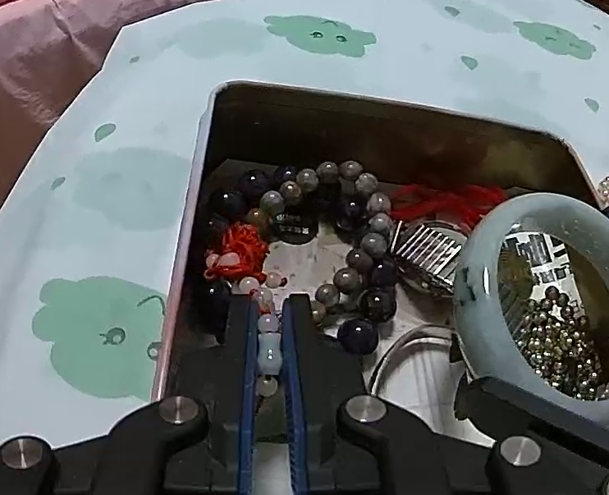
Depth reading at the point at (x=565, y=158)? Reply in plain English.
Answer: The point at (x=565, y=158) appears at a camera distance of 0.188 m.
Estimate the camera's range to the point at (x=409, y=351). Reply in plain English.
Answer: The point at (x=409, y=351) appears at a camera distance of 0.169 m.
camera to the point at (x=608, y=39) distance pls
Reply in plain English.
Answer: Relative to the camera, the point at (x=608, y=39) sits at a depth of 0.339 m.
